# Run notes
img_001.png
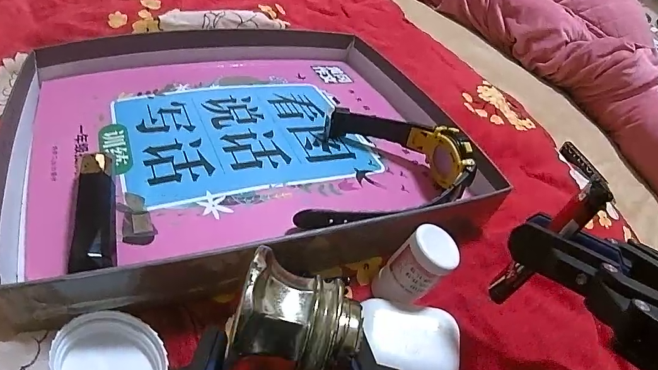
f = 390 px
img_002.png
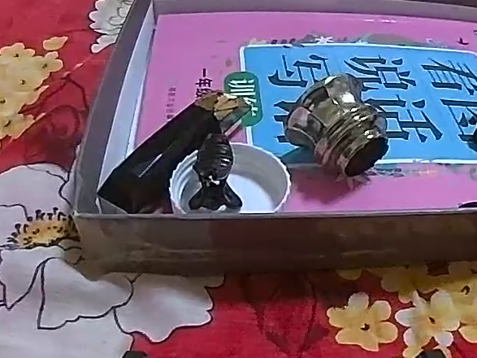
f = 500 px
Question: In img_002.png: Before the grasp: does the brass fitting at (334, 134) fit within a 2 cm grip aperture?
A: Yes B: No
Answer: B

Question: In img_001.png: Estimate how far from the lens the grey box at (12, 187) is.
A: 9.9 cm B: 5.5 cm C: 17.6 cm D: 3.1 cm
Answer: C

